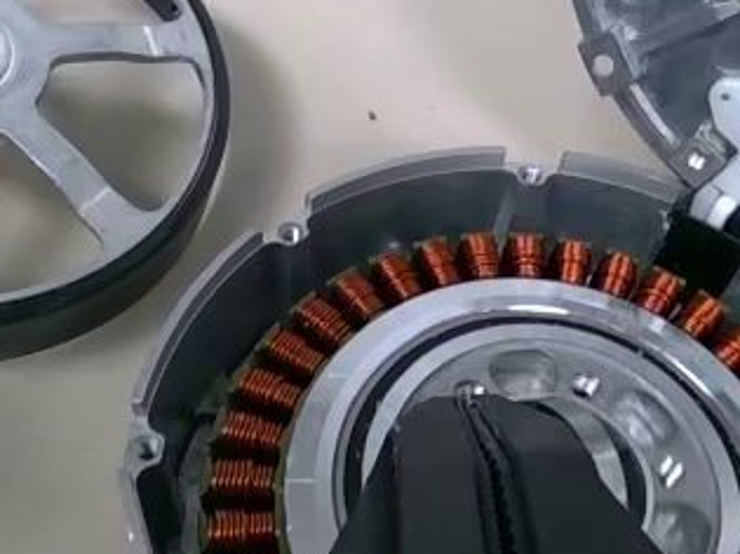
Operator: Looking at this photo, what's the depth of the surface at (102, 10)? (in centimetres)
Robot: 18.0 cm.
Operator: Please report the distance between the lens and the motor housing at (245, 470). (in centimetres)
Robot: Close to 10.7 cm.
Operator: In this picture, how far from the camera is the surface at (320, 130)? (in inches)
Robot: That's 6.7 in.
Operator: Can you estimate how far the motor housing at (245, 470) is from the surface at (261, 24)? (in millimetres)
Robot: That's roughly 109 mm.
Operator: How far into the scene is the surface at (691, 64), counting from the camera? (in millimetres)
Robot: 121 mm from the camera.
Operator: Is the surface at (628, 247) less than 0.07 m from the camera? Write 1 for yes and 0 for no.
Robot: 0
